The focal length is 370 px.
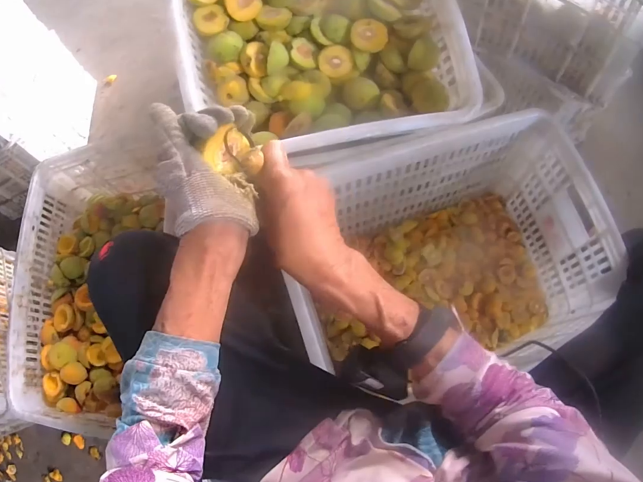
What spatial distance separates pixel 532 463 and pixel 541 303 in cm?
52.8

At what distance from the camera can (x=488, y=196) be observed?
0.72 metres

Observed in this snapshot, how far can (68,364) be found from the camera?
0.50 metres

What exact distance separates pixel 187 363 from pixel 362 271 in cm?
16.5

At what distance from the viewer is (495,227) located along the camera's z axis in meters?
0.70

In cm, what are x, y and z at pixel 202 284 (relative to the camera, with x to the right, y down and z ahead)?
(-9.3, 3.4, 27.5)

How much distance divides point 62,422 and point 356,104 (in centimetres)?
69.4

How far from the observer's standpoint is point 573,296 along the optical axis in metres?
0.56

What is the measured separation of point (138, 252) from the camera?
306 millimetres

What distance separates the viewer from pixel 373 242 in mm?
704

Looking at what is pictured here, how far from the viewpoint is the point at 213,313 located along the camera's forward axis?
283 millimetres

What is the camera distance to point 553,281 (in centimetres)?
61.8

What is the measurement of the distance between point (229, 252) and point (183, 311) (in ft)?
0.20

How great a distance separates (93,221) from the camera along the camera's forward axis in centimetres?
63.1

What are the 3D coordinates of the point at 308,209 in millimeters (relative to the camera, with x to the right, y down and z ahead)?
(-10, -26, 303)

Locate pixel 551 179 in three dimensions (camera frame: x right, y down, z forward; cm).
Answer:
(41.8, -11.1, 55.8)
